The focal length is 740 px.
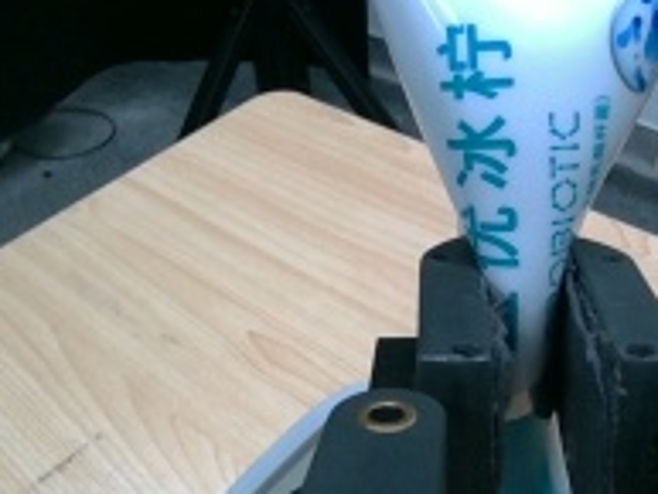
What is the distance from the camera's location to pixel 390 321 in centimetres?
37.1

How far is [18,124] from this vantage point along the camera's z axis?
5.142 ft

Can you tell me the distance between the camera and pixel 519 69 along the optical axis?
0.077 meters

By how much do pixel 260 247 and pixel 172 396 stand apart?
0.104 m

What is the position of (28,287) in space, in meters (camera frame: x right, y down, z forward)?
(-0.154, 0.022, 0.420)

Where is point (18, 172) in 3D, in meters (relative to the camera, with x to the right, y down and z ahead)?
(-0.613, -0.151, 1.620)

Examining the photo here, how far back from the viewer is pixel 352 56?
1.554 meters

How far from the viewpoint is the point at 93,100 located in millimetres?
1809

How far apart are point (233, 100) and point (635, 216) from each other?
94.4cm

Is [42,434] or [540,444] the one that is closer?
[540,444]

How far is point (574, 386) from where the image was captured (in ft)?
0.281

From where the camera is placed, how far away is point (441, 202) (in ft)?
1.435

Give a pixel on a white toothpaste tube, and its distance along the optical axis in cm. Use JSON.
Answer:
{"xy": [536, 63], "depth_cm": 7.7}

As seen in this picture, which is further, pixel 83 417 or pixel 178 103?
pixel 178 103

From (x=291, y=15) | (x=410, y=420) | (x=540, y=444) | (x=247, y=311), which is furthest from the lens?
(x=291, y=15)

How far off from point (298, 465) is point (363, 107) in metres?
1.290

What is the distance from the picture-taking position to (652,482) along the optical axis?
73 mm

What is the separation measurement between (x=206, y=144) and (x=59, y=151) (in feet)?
4.113
